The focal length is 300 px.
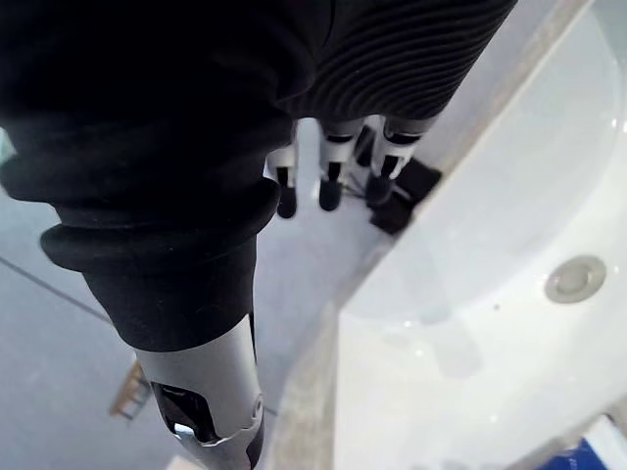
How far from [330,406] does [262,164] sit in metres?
0.322

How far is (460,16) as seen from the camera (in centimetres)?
6.6

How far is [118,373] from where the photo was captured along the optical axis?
2.360ft

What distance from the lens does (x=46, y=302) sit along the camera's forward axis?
0.661 meters

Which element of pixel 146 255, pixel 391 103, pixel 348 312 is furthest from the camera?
pixel 348 312

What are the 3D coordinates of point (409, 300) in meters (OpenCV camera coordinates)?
(0.140, 0.080, 0.416)

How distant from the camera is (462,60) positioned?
7.4 cm

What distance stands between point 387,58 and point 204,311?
2.75 inches

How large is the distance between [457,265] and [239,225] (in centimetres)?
38.3

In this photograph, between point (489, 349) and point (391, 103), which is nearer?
point (391, 103)

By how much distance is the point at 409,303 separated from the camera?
41.7 centimetres

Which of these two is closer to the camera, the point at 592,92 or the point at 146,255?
the point at 146,255

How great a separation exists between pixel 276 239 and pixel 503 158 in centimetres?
35.6

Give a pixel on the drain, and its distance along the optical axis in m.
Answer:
(574, 278), 0.290 m

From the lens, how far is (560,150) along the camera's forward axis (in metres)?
0.318

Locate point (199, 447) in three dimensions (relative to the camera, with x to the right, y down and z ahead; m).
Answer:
(-0.031, 0.059, 0.084)

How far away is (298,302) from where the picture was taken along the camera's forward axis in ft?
1.911

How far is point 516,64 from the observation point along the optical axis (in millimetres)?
390
